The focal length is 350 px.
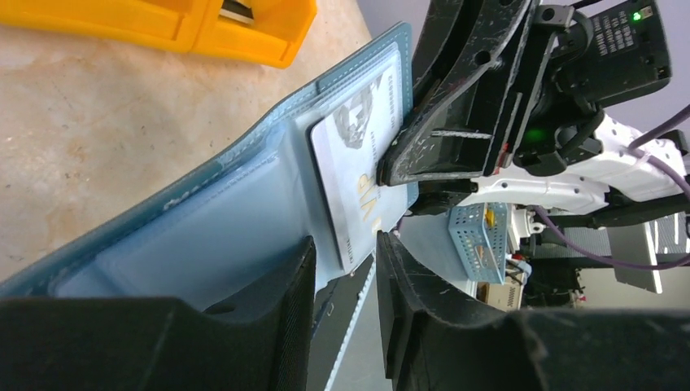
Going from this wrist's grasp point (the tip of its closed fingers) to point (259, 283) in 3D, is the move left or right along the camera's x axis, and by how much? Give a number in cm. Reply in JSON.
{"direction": "left", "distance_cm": 2.4}

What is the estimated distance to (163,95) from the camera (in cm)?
28.1

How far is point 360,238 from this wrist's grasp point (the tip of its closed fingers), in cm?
1.7

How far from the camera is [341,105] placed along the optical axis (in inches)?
4.90

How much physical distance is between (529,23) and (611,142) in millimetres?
227

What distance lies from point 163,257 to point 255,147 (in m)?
0.039

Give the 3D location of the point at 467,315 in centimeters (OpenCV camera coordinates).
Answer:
(2.4, 2.4, 7.1)

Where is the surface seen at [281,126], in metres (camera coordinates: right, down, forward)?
(-0.022, -0.021, 0.110)

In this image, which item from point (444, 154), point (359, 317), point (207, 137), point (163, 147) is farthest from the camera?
point (359, 317)

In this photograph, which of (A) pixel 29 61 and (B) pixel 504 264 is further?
(B) pixel 504 264

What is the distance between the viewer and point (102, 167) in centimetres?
23.7

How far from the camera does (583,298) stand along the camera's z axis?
3.873 m

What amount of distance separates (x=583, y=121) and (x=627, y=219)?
25.6 cm

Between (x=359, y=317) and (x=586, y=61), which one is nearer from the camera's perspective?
(x=586, y=61)

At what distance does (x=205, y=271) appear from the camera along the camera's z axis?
0.101 meters

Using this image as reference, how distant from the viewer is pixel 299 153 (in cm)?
11.8

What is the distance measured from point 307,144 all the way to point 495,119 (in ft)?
0.407

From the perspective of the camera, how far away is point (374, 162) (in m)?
0.155

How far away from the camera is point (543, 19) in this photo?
0.184 metres

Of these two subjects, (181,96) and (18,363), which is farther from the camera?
(181,96)

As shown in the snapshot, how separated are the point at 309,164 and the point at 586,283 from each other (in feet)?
15.381

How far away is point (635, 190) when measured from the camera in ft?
1.321

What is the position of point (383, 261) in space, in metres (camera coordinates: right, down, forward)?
(0.012, 0.024, 0.127)

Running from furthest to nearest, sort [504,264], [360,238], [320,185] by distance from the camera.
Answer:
[504,264]
[360,238]
[320,185]

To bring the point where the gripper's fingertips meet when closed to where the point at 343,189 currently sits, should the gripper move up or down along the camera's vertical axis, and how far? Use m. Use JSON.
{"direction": "up", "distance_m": 0.022}

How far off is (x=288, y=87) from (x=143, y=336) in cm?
41.2

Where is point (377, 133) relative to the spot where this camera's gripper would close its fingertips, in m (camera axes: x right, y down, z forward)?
(0.012, -0.046, 0.000)
